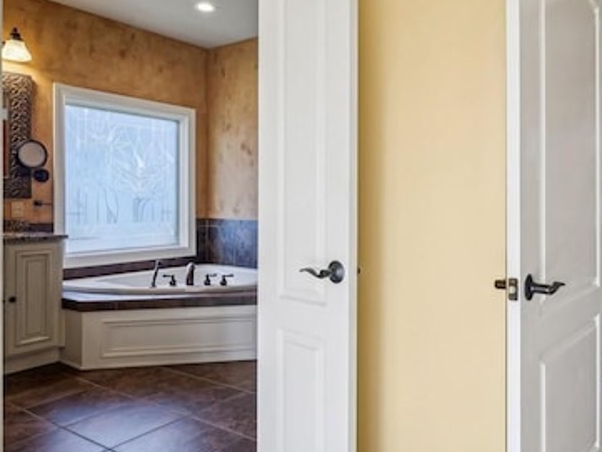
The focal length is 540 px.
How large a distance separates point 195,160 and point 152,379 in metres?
2.41

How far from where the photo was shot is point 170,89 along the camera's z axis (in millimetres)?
5210

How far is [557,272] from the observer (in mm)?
1521

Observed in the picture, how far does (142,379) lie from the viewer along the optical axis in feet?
12.0

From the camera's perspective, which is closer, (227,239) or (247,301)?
(247,301)

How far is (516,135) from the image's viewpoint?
1290 millimetres

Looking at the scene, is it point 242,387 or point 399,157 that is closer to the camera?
point 399,157

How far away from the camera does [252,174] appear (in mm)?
5157

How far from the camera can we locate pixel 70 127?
4575 mm

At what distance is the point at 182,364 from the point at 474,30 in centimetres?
310

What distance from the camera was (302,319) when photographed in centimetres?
179

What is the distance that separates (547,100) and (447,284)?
661mm

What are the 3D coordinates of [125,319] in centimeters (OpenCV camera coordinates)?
(-116, 62, 387)

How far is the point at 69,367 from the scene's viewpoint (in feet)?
12.9

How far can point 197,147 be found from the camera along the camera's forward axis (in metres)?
5.46

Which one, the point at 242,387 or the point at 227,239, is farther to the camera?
the point at 227,239

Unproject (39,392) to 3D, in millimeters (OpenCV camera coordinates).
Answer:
(-1524, 979, 3494)

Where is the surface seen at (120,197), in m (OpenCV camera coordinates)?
(-1.55, -0.26, 5.00)

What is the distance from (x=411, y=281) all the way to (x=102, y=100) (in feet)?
12.0

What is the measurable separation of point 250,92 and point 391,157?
3556mm

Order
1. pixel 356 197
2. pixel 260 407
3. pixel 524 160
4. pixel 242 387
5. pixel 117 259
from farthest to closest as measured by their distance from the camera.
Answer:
1. pixel 117 259
2. pixel 242 387
3. pixel 260 407
4. pixel 356 197
5. pixel 524 160

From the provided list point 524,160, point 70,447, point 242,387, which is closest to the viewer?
point 524,160

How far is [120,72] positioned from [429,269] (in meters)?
3.86
